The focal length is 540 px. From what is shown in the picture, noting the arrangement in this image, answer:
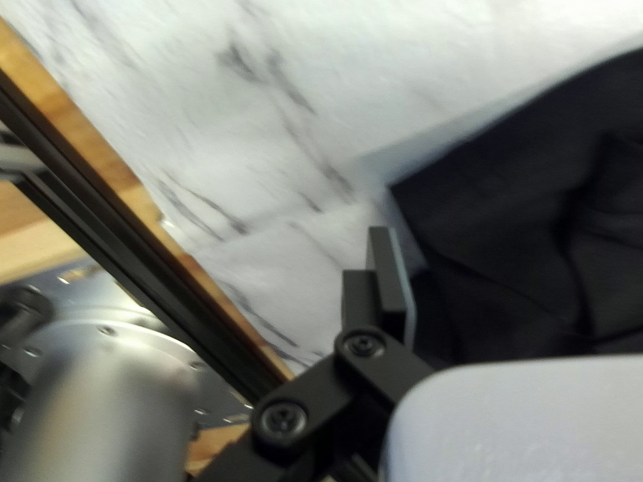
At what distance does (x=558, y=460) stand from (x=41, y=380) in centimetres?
31.7

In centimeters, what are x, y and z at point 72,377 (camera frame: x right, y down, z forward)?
(-13.7, 7.5, 29.6)

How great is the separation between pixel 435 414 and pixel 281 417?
3.1cm

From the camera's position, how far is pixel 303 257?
0.261m

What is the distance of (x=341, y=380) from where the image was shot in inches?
4.05

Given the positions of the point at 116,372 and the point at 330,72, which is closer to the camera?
the point at 330,72

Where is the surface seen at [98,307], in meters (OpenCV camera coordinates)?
(-0.123, 0.036, 0.296)

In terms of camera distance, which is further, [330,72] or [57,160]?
[57,160]

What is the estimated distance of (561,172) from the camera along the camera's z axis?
0.641 feet

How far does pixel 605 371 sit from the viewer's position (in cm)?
7.8

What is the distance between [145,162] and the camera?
0.223 m

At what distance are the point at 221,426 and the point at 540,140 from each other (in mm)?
295

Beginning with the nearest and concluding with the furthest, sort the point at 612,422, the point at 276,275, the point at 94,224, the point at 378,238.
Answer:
the point at 612,422, the point at 378,238, the point at 94,224, the point at 276,275

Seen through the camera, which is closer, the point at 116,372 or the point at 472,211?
the point at 472,211

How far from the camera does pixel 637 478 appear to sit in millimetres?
63

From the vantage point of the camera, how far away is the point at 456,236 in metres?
0.212

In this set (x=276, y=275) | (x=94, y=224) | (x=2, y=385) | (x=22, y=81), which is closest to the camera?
(x=22, y=81)

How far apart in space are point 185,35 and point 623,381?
0.544 feet

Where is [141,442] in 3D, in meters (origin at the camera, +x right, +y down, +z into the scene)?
(-0.090, 0.101, 0.271)

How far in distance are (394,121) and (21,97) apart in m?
0.145

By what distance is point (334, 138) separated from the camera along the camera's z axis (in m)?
0.211

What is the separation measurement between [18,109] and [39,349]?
17.2 cm

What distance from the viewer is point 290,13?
17.7cm
